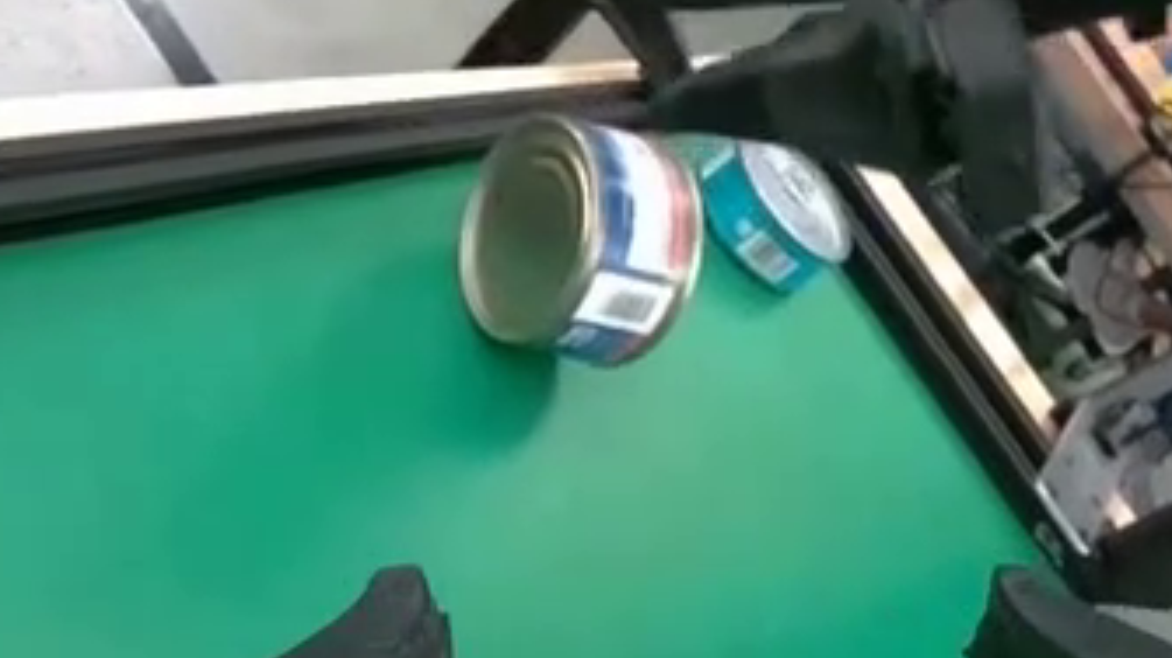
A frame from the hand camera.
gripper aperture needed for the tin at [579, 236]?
about 8.6 cm
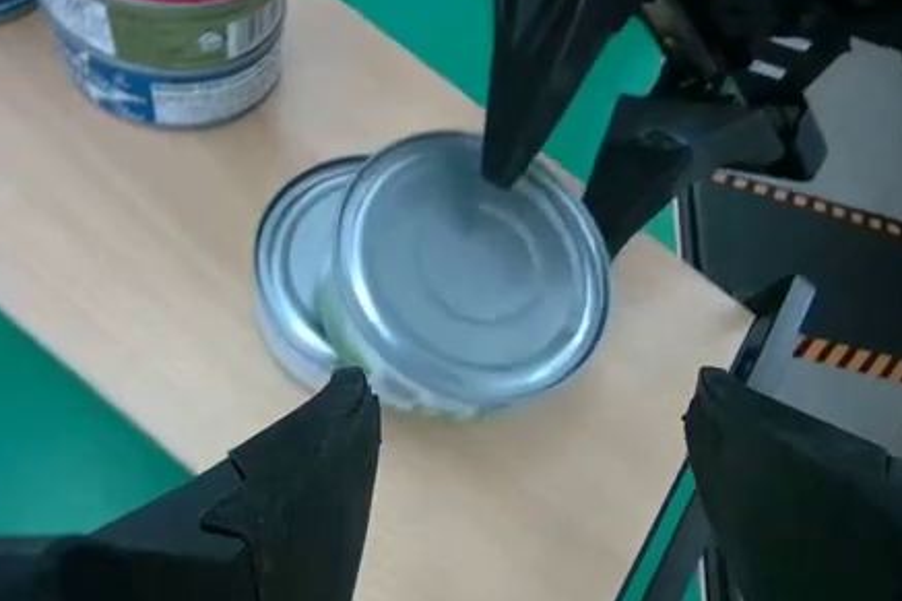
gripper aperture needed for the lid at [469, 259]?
about 8.6 cm
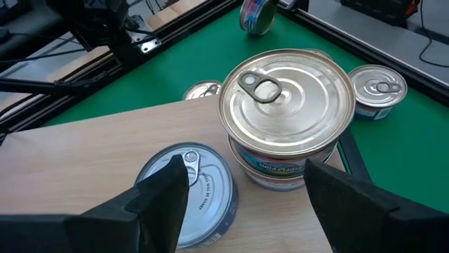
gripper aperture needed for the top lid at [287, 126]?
about 8.3 cm
